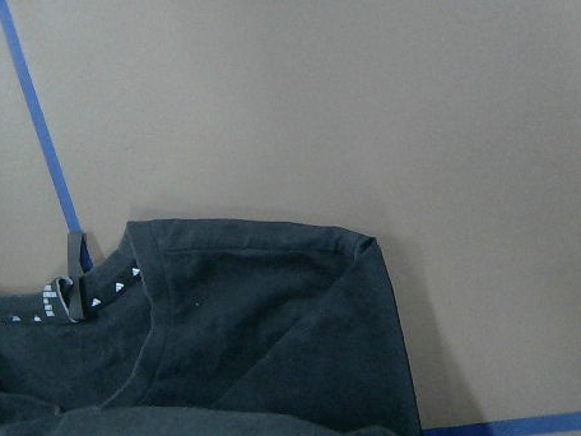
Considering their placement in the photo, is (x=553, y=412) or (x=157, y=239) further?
(x=157, y=239)

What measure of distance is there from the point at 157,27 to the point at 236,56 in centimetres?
5.4

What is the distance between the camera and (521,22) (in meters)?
0.263

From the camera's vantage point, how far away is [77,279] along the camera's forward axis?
1.290 ft

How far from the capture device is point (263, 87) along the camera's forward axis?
32.1cm

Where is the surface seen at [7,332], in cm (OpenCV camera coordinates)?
(-19.9, 8.0, 43.5)

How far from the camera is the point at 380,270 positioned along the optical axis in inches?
11.98

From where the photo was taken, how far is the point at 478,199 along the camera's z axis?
28.6 cm

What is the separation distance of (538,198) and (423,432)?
14.1 centimetres

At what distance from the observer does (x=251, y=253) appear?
339 mm

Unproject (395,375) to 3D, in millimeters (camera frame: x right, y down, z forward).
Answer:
(55, 82, 312)

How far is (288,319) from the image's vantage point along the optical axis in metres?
0.339

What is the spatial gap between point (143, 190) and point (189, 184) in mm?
34

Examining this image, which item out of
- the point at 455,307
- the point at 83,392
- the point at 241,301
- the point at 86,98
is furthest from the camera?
the point at 83,392

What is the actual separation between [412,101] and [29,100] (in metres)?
0.252

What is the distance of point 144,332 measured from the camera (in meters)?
0.385

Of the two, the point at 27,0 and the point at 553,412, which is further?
the point at 27,0

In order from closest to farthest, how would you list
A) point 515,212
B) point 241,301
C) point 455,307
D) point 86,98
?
1. point 515,212
2. point 455,307
3. point 241,301
4. point 86,98

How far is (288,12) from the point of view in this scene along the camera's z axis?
307mm

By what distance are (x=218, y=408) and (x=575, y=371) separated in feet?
0.675

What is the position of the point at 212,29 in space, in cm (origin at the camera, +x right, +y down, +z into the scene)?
(-4.4, -10.5, 32.8)

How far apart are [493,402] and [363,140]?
15.0 centimetres

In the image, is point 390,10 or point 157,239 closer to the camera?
point 390,10
